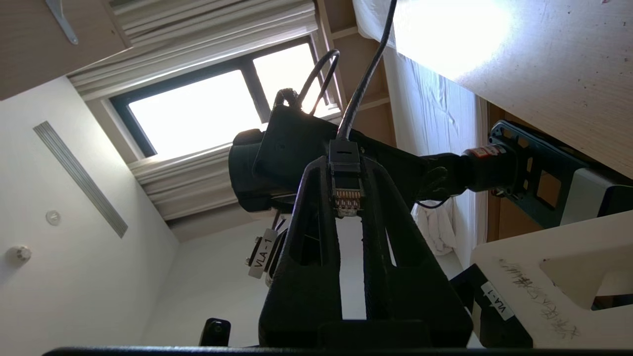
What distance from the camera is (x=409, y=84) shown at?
1.997 meters

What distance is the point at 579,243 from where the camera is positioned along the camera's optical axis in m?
0.334

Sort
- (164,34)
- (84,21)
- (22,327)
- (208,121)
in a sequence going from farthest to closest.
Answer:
(208,121) → (164,34) → (22,327) → (84,21)

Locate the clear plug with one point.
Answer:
[346,195]

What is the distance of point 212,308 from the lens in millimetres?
2495

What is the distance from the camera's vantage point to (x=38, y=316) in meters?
1.735

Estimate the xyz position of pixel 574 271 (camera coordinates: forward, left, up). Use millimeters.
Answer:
(326, -259, -93)

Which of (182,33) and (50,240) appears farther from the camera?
(182,33)

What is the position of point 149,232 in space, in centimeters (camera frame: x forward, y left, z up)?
(285.4, 152.2, -47.1)

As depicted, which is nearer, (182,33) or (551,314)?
(551,314)

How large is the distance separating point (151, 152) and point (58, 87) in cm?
86.9

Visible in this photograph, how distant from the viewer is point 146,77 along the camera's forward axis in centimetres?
250.8

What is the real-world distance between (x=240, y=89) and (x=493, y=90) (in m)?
2.528

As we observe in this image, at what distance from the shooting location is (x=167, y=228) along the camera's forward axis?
313.3 cm

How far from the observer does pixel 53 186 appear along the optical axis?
201.4cm

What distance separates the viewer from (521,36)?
19.60 inches

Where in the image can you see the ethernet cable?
[361, 90]

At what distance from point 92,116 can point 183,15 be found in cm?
108.8

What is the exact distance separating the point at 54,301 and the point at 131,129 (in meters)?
1.540
